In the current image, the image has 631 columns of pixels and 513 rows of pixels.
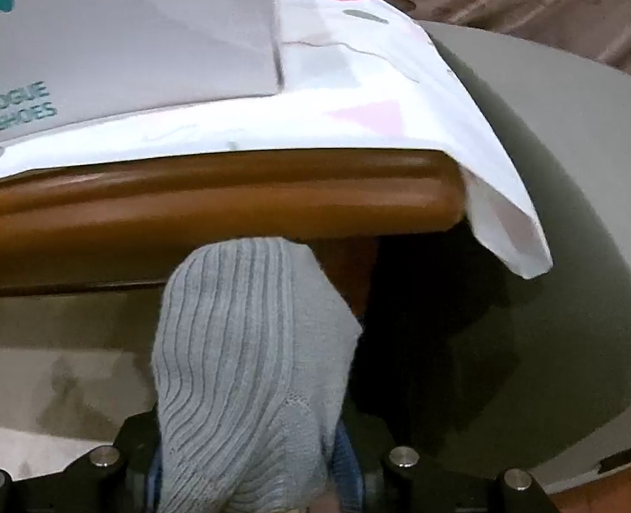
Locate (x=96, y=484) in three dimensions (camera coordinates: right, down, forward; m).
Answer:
(-0.041, 0.045, 0.058)

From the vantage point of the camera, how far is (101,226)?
0.104 m

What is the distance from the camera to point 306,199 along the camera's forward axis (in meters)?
0.108

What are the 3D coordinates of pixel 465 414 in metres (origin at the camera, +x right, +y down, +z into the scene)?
(0.120, 0.118, 0.270)

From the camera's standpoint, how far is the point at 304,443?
0.284ft

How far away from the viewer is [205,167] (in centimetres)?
10.2

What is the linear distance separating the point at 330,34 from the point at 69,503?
8.13 inches

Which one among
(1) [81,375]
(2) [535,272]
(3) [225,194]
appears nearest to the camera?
(3) [225,194]

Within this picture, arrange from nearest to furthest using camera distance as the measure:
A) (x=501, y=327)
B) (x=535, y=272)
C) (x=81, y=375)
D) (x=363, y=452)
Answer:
1. (x=363, y=452)
2. (x=535, y=272)
3. (x=501, y=327)
4. (x=81, y=375)

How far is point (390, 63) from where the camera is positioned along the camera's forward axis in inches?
5.81

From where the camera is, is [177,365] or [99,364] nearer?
[177,365]

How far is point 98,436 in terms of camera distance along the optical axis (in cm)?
24.4

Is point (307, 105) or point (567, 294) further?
point (567, 294)

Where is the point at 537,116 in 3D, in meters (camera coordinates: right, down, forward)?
(0.139, -0.085, 0.201)

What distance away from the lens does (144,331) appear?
31.0 cm

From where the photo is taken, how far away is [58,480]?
0.056m

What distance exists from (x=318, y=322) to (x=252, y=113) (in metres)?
0.065

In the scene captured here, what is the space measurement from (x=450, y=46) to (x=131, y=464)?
0.356 meters

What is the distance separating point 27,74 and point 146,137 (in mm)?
58

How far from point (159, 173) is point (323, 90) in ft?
0.203

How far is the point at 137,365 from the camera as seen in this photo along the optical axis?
0.945 feet

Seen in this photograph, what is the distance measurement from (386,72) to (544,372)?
163 millimetres

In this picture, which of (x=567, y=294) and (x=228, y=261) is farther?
(x=567, y=294)
